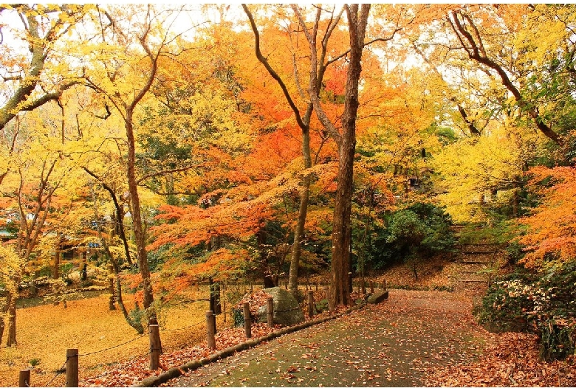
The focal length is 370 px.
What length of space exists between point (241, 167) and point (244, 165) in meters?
0.18

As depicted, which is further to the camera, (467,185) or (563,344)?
(467,185)

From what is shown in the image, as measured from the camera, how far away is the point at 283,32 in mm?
14789

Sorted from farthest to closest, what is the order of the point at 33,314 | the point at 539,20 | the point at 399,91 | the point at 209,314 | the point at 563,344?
the point at 33,314 > the point at 399,91 > the point at 539,20 > the point at 209,314 > the point at 563,344

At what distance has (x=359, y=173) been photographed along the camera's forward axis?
14062 mm

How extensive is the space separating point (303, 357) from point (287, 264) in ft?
48.5

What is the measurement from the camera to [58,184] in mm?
14008

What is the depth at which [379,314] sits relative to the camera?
10281 millimetres

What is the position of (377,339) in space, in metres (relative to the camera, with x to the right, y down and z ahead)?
(1.83, 2.95, 7.55)

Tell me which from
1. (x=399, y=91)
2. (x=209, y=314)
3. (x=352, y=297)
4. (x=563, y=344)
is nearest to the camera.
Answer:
(x=563, y=344)

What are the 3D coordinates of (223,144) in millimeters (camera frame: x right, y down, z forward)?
(-2367, -1853, 13547)

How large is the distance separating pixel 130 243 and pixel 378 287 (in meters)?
13.2

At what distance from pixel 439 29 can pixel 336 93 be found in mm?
4460

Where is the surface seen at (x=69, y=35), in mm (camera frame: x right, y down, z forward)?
(-4449, -3260, 7539)

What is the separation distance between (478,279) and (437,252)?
360cm

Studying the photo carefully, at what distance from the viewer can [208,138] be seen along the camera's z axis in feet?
47.3

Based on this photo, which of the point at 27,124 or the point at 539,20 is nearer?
the point at 539,20

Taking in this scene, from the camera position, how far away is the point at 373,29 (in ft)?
45.5

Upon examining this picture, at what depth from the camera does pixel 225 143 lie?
13523 millimetres

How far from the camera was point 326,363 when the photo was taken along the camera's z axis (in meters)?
5.81

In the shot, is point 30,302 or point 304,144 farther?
point 30,302

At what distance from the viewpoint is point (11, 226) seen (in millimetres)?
22312

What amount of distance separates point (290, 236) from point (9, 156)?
10.8 metres
